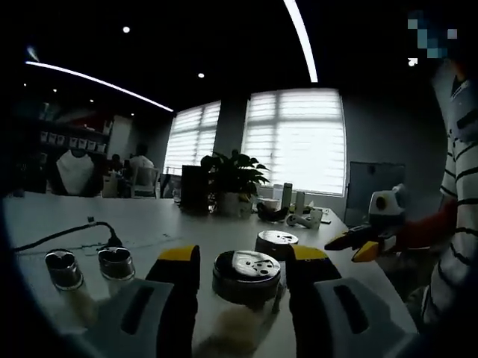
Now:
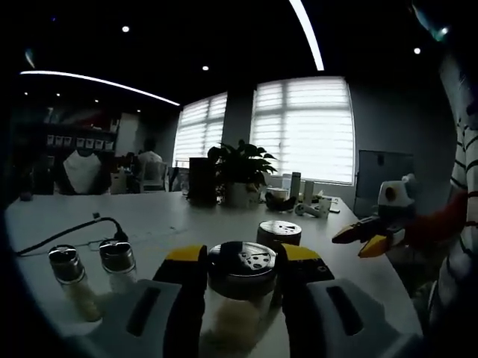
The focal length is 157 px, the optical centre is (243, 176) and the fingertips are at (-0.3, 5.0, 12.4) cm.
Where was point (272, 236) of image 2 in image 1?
[270, 245]
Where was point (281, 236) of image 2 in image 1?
[279, 245]
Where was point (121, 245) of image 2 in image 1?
[120, 251]
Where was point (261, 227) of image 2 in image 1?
[259, 237]
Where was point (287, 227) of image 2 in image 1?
[284, 236]
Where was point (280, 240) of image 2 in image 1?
[277, 249]
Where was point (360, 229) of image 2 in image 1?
[352, 236]
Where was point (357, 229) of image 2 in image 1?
[349, 236]
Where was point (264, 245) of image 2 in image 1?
[264, 253]
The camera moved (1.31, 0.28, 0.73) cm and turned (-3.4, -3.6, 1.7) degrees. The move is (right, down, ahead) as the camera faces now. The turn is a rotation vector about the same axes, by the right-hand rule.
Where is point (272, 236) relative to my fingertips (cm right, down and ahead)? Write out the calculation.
Match in image 1: (270, 245)
Lens distortion: too large to triangulate
Depth by eye ≈ 16.0 cm
Right of the camera ≈ 3.1 cm
Down from the camera ≈ 6.5 cm
Offset = (right, down, depth) − fingertips = (3.1, 6.5, 16.0) − (-0.3, 5.0, 12.4) = (3.4, 1.5, 3.6) cm
Would the fingertips close on that exact spot? no
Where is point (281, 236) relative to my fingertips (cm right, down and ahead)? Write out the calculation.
Match in image 1: (279, 245)
Lens distortion: small
Corrected for the turn = (279, 245) rotated by (3.4, 3.6, -1.7) degrees = (290, 234)
Parallax in x = 290 − 281 = 9 px, too small to triangulate
Depth by eye ≈ 15.7 cm
Right of the camera ≈ 4.0 cm
Down from the camera ≈ 6.4 cm
Offset = (right, down, depth) − fingertips = (4.0, 6.4, 15.7) − (-0.3, 5.0, 12.4) = (4.3, 1.4, 3.3) cm
Would the fingertips close on that exact spot? no
